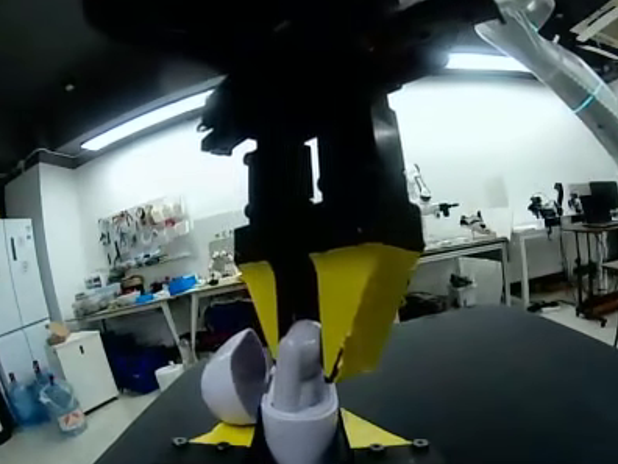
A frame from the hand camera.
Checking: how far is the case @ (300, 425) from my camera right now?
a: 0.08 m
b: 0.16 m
a
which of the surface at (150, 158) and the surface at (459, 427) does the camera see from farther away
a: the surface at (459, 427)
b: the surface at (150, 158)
b
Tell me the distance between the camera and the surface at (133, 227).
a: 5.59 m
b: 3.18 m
b
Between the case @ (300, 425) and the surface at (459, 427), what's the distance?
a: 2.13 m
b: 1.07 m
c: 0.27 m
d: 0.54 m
c
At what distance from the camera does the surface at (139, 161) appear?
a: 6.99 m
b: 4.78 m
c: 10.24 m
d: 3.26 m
d
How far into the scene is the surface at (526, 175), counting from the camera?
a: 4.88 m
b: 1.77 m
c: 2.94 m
c
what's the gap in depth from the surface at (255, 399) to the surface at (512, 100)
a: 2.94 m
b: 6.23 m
a
